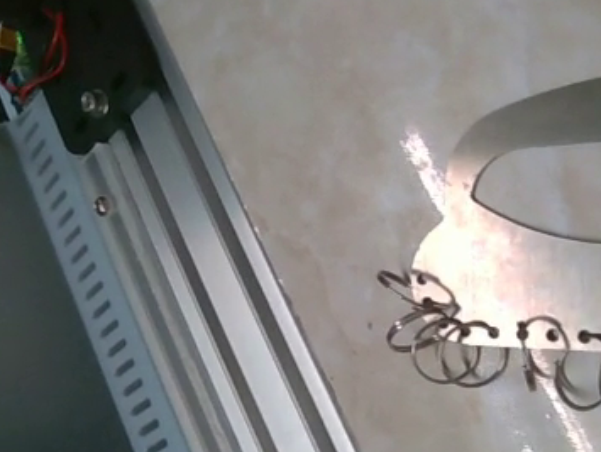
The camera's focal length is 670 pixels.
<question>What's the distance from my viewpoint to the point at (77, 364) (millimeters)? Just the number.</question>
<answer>366</answer>
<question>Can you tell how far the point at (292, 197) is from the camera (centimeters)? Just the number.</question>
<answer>27.4</answer>
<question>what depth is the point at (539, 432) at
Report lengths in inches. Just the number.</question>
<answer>8.3</answer>
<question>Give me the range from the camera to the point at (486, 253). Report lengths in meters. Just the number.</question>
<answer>0.223</answer>
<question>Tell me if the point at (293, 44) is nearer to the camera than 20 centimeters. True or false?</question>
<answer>False</answer>
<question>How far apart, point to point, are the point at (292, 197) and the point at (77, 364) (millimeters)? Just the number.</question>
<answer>173</answer>
